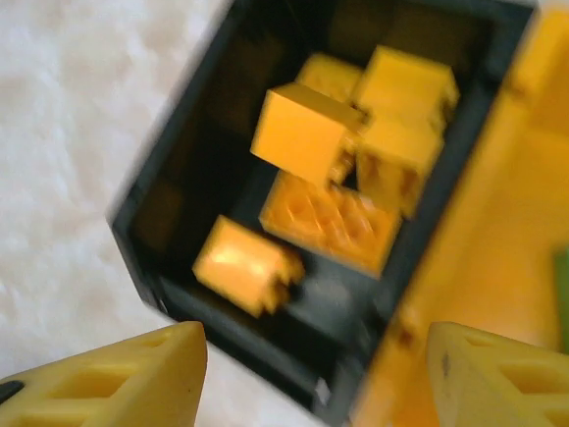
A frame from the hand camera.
As viewed from the wrist camera, by how much is the black bin at (x=297, y=7) above or below the gripper's line? Roughly is fine. Answer in a sentence.
Answer:
Jog 74 mm up.
What is the Euclidean distance from the gripper fingertips to the yellow lego at (x=245, y=267)? Roughly is fine. Answer in a sentence.
Answer:
Distance is 99 mm.
sideways offset the black bin at (x=297, y=7) vs gripper
Roughly is fine. Tell me briefly.
Answer:
8 mm left or so.
What's the along-axis gap between the gripper tips and the black bin at (x=297, y=7)? Roughly is fine. Tell me briefly.
Answer:
About 142 mm, forward only.
